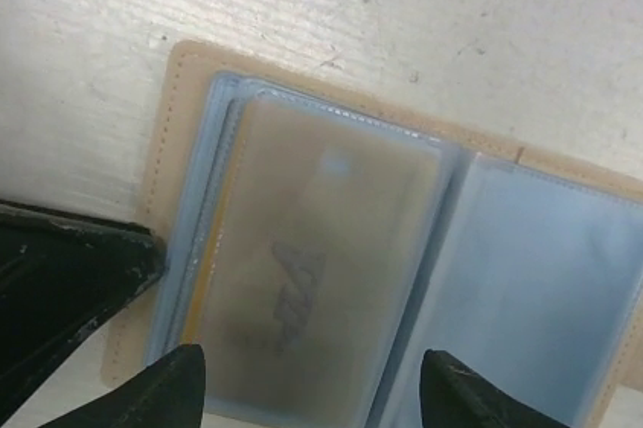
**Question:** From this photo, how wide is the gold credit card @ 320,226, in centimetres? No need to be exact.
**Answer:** 6 centimetres

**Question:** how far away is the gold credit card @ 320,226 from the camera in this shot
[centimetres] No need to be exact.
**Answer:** 18 centimetres

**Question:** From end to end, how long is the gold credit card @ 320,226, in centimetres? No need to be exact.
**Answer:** 9 centimetres

